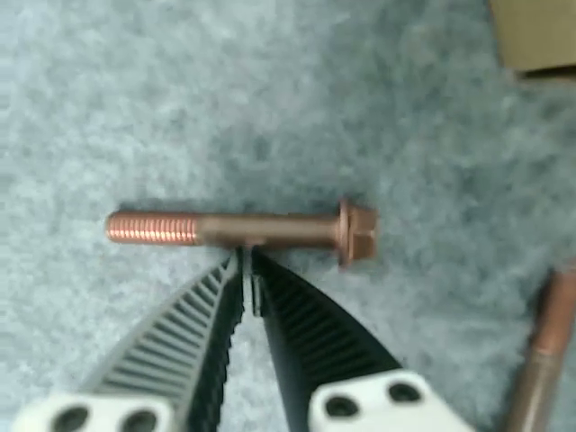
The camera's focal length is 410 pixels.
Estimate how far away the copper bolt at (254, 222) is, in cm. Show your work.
True size ≈ 7.7 cm
Opposite edges: (130, 210), (375, 235)
Size in pixels = sqrt((375 - 130)^2 + (235 - 210)^2) = 246 px
Distance from the camera = focal length * true size / size in pixels = 410 * 7.7 / 246 = 12.8 cm
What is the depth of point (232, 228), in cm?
12.5
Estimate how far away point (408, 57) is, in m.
0.117
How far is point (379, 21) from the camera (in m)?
0.115
